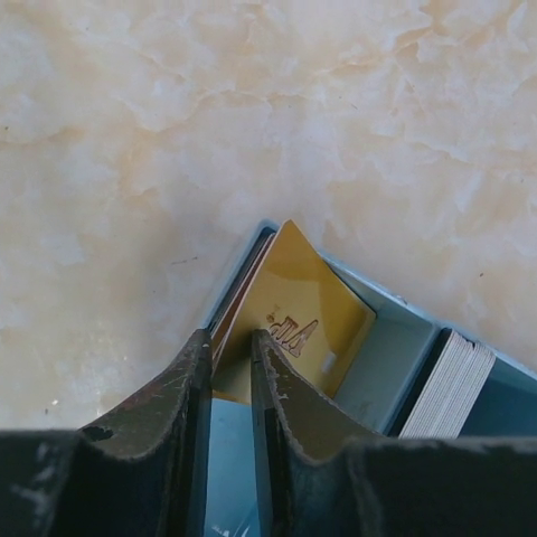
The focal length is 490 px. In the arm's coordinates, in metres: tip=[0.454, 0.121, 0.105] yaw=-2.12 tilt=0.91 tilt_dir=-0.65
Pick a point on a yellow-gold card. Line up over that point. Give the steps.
Yellow-gold card: pixel (292, 301)
Going straight down, the gripper lands at: (231, 337)
Error right in the image ≈ 0.022 m
Error up in the image ≈ 0.011 m
Image right, in the arm's axes = (cos(yaw), sin(yaw)) = (cos(-2.12), sin(-2.12)) = (-0.522, -0.853)
Image up, in the arm's axes = (-sin(yaw), cos(yaw)) = (0.853, -0.522)
Move = error right × image right + error up × image up = 0.022 × (-0.522, -0.853) + 0.011 × (0.853, -0.522) = (-0.002, -0.025) m
Target = tip + move = (0.454, 0.121) + (-0.002, -0.025) = (0.452, 0.096) m
Length of the move = √((-0.002)² + (-0.025)²) = 0.025 m
Already lined up (within 0.02 m)? 0.025 ≥ 0.02, so no
